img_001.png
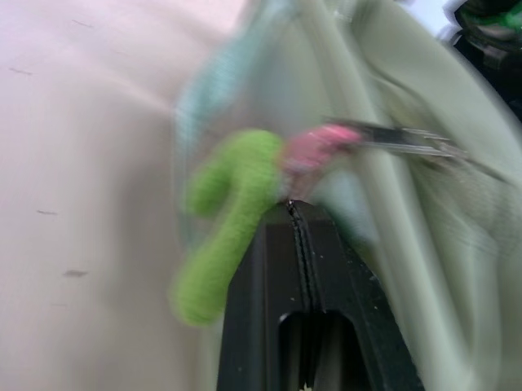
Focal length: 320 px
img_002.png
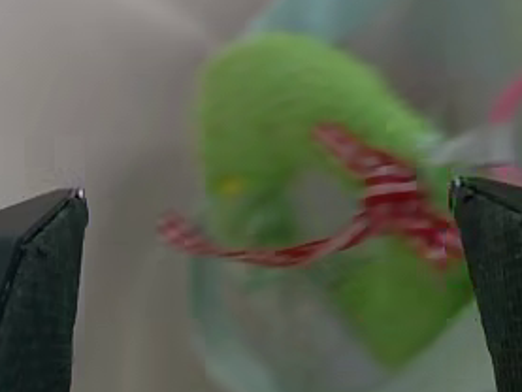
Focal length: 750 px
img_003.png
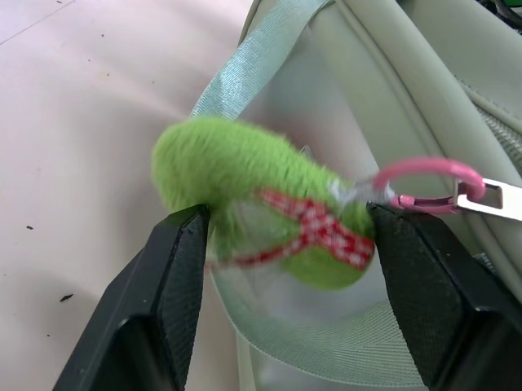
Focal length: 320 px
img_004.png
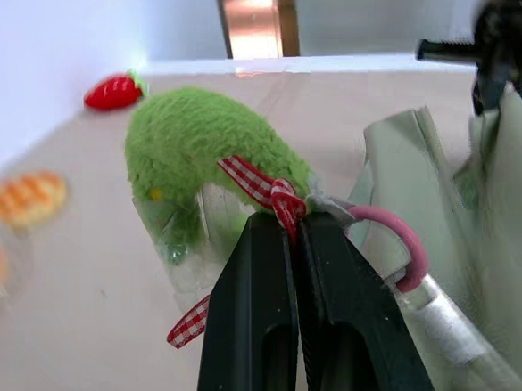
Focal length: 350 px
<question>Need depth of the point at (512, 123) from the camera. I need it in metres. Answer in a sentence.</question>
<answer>The point at (512, 123) appears at a camera distance of 0.165 m.</answer>
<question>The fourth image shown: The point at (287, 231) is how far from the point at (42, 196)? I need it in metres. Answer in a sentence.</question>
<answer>The distance from the point at (42, 196) to the point at (287, 231) is 0.424 m.</answer>
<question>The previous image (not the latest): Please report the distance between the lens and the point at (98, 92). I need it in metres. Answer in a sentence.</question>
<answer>The camera sees the point at (98, 92) at a depth of 0.234 m.</answer>
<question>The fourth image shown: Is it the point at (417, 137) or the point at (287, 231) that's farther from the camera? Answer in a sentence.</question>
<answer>In terms of distance to the camera, between the point at (417, 137) and the point at (287, 231) the larger belongs to the point at (417, 137).</answer>
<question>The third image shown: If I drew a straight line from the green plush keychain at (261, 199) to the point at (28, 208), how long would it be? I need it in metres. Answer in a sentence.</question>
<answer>The Euclidean distance from the green plush keychain at (261, 199) to the point at (28, 208) measures 0.147 m.</answer>
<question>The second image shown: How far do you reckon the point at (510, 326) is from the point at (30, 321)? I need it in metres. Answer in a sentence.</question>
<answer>Measured in 3D, the distance from the point at (510, 326) to the point at (30, 321) is 0.054 m.</answer>
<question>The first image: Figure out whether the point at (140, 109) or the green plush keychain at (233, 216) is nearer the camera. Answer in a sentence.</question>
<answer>Depth-wise, of the green plush keychain at (233, 216) and the point at (140, 109), the nearer is the green plush keychain at (233, 216).</answer>
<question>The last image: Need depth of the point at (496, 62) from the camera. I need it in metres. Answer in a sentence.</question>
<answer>From where the picture was taken, the point at (496, 62) is about 0.199 m away.</answer>
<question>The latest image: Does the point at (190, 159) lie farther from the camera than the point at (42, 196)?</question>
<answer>Nope</answer>
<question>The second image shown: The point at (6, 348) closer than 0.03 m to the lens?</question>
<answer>Nope</answer>
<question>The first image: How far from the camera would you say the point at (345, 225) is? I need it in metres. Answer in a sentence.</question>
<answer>The distance between the lens and the point at (345, 225) is 0.086 m.</answer>
